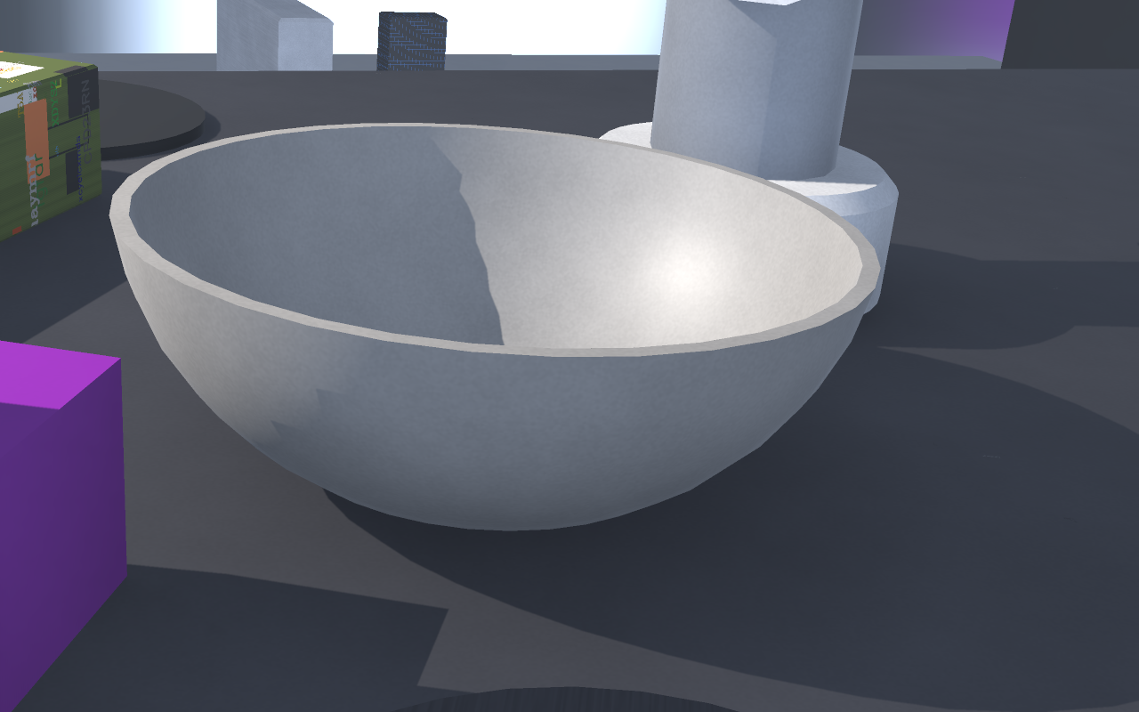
the surface at (611,698) depth ... 14 centimetres.
lens-to-surface at (1094,648) distance ... 22 centimetres.
depth reading for the bowl at (496,279) ... 30 centimetres.
the surface at (611,698) to the bowl at (496,279) straight line ... 17 centimetres.
the surface at (475,279) compared to the surface at (20,440), nearer ... The surface at (20,440).
range to the surface at (409,455) ... 20 centimetres.
distance the surface at (1094,648) to the surface at (511,683) ... 9 centimetres.
